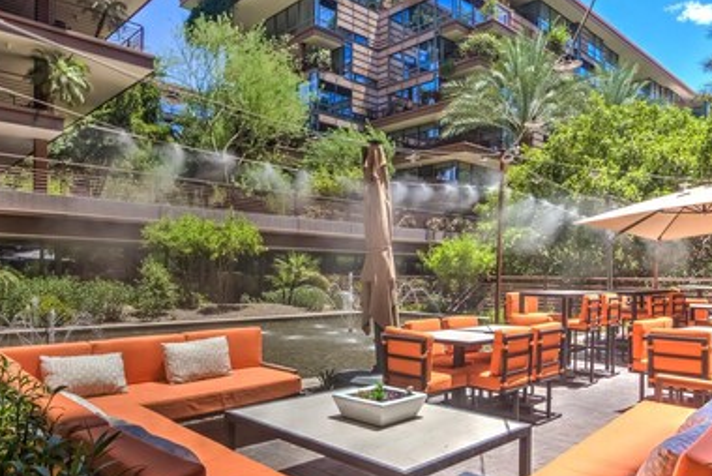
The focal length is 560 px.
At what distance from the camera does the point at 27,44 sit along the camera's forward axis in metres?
15.6

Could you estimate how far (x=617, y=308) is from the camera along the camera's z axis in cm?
934

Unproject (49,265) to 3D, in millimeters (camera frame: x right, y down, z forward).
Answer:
(-8661, 821, 16694)

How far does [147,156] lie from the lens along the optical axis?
22.6 m

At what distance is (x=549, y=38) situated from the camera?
79.8 ft

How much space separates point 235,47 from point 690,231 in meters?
22.3

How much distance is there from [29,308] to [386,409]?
40.3 feet

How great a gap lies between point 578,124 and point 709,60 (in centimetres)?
440

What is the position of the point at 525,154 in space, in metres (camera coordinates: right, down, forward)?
(5.59, -2.70, 18.33)

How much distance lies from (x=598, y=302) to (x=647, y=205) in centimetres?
189

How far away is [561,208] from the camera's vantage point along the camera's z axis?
16.4m

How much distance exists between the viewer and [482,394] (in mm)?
6415

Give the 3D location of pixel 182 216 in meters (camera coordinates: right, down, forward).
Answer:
(-5.04, -0.59, 17.05)

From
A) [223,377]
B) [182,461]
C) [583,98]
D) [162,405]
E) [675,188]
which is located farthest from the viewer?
[583,98]

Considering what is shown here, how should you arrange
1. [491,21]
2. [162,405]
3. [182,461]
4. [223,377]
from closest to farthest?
[182,461], [162,405], [223,377], [491,21]

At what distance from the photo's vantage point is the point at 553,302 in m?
12.1

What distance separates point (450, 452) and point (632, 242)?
575 inches

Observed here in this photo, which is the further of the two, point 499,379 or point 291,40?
point 291,40

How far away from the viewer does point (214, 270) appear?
17824 mm

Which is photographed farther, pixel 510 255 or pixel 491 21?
pixel 491 21

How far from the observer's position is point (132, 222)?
1646cm

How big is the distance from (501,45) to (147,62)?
14.0 m

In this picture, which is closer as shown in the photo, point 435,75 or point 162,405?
point 162,405
